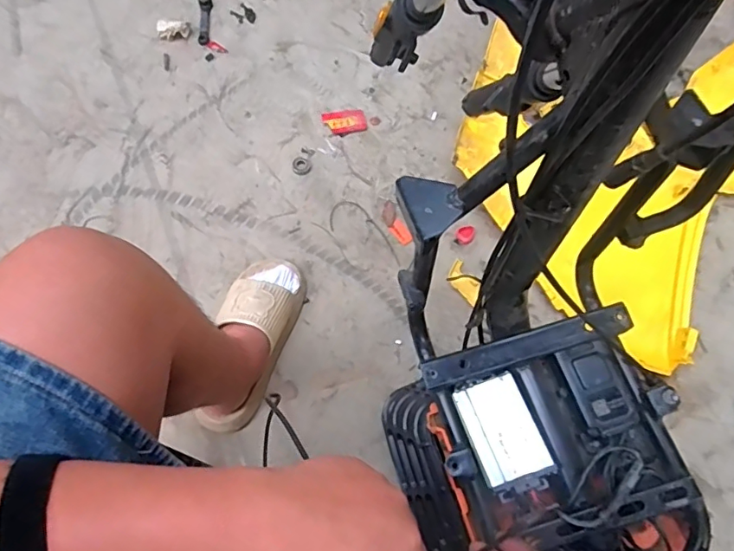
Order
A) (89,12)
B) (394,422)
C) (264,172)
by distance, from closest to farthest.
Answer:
(394,422)
(264,172)
(89,12)

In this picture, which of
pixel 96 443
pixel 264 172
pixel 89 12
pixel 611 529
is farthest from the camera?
pixel 89 12

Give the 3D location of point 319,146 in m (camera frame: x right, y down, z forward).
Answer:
(-0.093, -0.250, 1.005)

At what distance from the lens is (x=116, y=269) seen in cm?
35.5

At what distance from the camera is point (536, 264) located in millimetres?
472

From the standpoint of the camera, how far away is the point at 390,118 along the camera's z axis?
1.04 m

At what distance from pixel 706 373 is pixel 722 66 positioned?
0.62m

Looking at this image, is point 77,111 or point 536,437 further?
point 77,111

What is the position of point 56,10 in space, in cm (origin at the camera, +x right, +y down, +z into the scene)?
(-69.7, -59.3, 113.6)

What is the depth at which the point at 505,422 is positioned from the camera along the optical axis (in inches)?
21.25

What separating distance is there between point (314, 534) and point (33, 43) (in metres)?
1.23

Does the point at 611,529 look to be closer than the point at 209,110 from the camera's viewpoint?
Yes

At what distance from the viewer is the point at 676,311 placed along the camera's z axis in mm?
865

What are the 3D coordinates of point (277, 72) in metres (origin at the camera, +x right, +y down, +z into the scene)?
(-0.187, -0.422, 1.070)

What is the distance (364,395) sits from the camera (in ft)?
2.70

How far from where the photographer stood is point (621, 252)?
930 millimetres

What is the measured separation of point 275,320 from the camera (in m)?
0.81

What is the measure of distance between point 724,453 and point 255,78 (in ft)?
3.50

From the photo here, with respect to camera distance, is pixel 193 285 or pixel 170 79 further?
pixel 170 79

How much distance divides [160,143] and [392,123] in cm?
45.7

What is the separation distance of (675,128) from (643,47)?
0.15 meters

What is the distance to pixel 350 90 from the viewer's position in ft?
3.49

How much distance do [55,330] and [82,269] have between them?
42 mm
